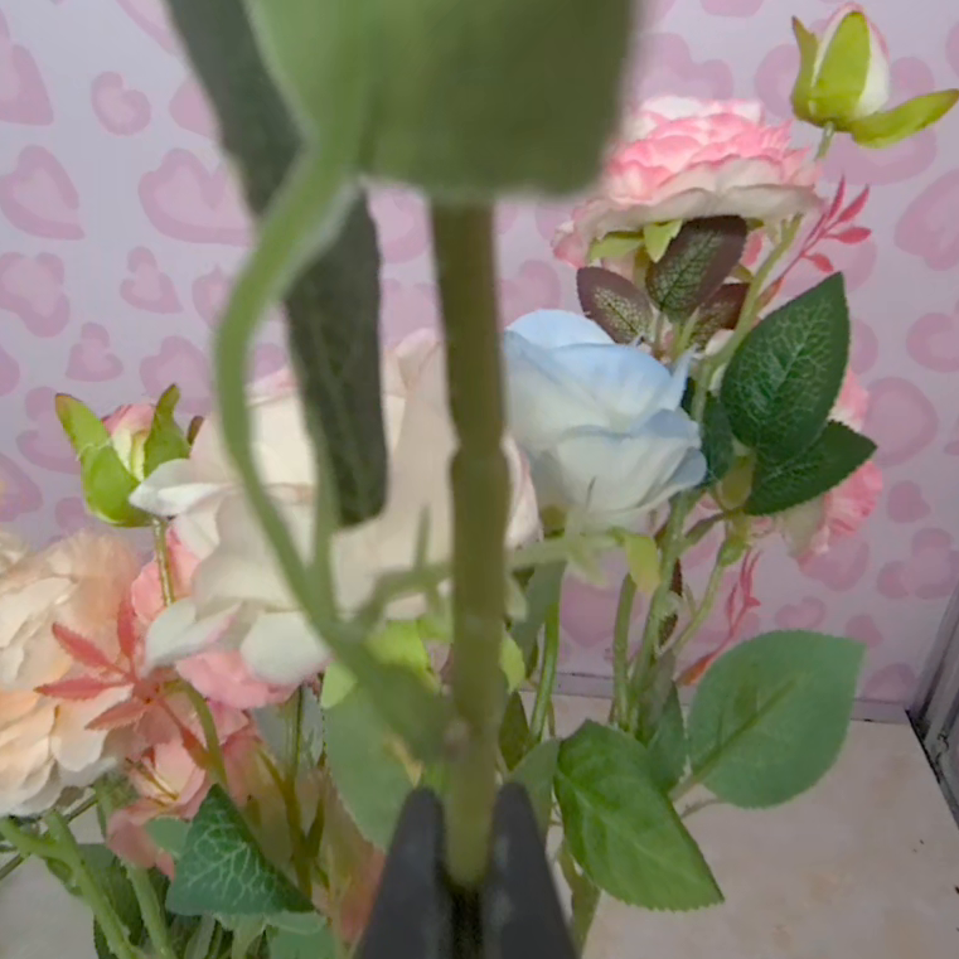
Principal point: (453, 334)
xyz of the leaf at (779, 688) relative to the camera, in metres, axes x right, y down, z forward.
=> (0.083, 0.080, 0.216)
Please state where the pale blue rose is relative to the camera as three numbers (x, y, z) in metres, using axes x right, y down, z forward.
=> (0.034, 0.016, 0.195)
